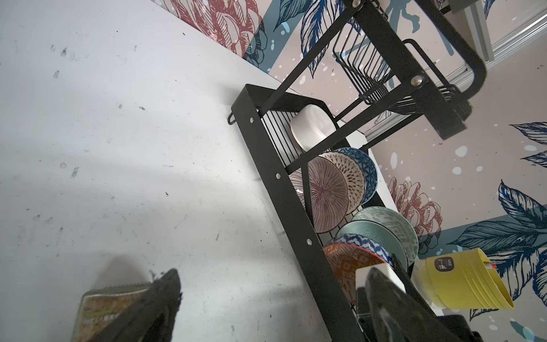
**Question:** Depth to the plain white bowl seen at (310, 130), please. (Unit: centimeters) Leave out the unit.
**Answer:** 40.5

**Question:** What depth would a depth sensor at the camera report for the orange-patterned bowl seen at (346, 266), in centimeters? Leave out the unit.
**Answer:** 25.3

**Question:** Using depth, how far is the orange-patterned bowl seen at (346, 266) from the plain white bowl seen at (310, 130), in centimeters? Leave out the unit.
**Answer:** 24.7

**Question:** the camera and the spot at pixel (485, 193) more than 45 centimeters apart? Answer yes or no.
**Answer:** yes

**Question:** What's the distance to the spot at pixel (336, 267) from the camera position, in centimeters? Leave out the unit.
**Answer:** 25.9

